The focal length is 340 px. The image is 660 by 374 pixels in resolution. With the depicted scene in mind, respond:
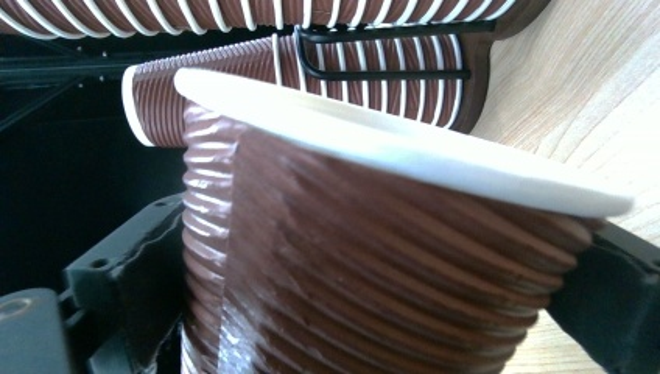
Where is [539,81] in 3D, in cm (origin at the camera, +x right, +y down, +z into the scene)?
(11.6, -5.8, 18.6)

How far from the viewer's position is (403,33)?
0.203m

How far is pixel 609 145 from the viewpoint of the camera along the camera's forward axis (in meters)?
0.147

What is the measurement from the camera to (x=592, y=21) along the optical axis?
0.495ft

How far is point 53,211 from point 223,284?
1489 millimetres

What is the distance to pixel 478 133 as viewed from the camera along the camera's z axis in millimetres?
252

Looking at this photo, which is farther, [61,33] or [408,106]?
[408,106]

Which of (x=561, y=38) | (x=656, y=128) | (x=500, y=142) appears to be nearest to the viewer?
(x=656, y=128)

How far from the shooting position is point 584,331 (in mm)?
73

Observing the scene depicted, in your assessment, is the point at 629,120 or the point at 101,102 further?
the point at 101,102

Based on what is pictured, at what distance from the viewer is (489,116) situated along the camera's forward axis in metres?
0.237

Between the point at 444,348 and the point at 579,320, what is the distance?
0.122 feet

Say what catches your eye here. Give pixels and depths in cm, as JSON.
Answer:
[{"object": "cup", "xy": [374, 264], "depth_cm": 5.3}]

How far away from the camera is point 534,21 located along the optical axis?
0.185 meters

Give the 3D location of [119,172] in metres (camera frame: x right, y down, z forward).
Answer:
(-0.774, -0.053, 1.239)

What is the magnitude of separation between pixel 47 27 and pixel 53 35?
0.013 metres

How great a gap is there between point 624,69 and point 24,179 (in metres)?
1.610

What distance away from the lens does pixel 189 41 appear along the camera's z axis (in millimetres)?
1311
